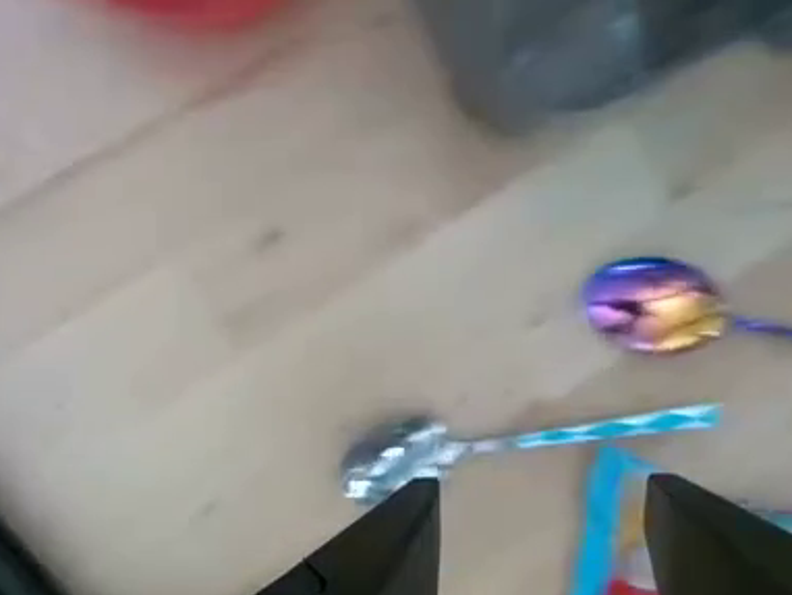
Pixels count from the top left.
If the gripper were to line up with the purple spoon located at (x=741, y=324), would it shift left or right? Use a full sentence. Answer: With respect to the fingers, the purple spoon located at (x=741, y=324) is located on the right.
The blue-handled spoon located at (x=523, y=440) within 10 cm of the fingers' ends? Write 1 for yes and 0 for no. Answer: 0
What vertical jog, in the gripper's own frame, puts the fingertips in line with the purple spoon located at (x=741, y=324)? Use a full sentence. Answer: For the arm to point straight at the purple spoon located at (x=741, y=324), its up/down shift in the tool frame is 3.0 cm down.
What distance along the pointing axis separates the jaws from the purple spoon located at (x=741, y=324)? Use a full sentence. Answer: Along the tool axis, the purple spoon located at (x=741, y=324) sits beyond the tool tip by 21.8 cm.
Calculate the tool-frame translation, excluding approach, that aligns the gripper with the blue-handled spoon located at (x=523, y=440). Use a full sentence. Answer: In the tool frame, pointing the fingers straight at the blue-handled spoon located at (x=523, y=440) calls for a shift of 1.1 cm to the right and 7.4 cm down.
